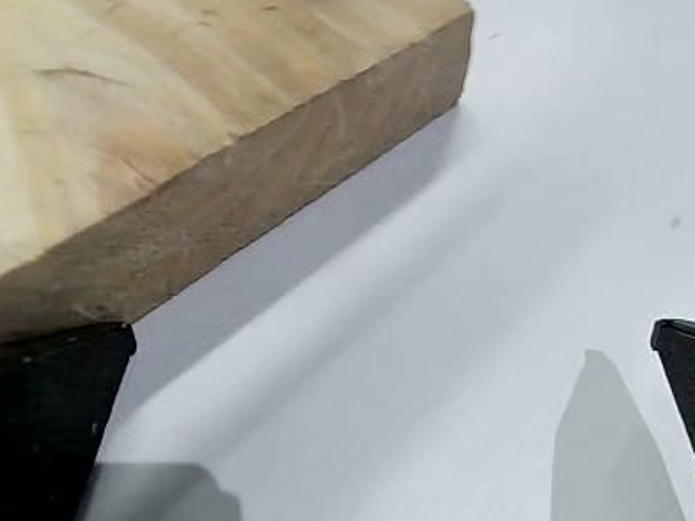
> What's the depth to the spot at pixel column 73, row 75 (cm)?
Somewhere near 10.8 cm.
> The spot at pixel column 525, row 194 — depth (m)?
Estimated at 0.136 m.
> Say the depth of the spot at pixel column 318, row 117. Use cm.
It's 11.6 cm away.
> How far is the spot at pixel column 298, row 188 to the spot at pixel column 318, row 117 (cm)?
I'd say 1.7 cm.
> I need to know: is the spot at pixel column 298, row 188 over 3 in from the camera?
yep
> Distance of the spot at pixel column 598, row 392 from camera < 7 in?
yep
